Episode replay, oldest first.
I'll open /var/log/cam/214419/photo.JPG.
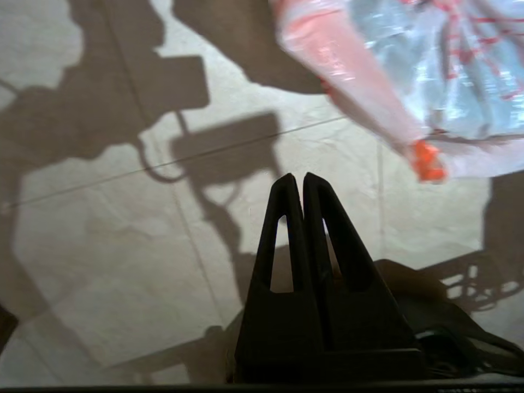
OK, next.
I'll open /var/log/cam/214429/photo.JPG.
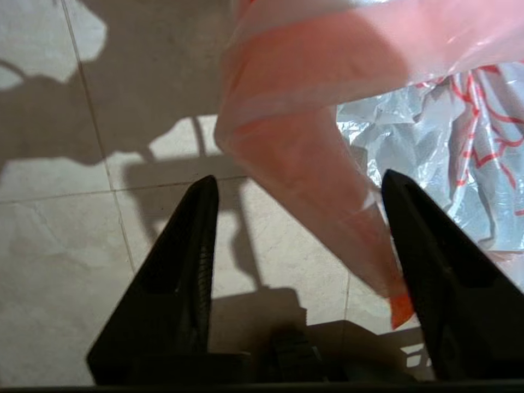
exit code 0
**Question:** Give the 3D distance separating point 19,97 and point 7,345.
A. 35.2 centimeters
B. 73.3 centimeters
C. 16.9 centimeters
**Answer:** A

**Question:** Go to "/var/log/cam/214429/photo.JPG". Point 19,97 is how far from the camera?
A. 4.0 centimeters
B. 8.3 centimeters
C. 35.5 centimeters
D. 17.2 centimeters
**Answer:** C

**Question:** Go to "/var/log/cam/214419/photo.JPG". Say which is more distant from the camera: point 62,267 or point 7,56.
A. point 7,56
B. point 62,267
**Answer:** B

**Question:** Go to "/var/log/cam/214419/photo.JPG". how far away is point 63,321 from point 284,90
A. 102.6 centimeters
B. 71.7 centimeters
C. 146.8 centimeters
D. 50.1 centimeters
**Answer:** D

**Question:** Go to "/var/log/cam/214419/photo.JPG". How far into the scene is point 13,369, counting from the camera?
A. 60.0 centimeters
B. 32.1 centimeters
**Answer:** A

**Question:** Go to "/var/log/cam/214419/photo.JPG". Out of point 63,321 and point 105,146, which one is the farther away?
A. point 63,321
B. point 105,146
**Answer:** A

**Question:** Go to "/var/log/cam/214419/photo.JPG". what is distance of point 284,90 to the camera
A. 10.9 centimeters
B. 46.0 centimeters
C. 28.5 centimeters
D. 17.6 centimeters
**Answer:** B

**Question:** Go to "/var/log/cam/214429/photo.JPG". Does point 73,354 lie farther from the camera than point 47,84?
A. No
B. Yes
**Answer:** B

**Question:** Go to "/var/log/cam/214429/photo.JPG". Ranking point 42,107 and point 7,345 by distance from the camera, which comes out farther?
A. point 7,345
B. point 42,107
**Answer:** A

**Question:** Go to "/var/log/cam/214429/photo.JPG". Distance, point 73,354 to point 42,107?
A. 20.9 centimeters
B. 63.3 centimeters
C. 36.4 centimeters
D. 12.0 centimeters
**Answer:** C

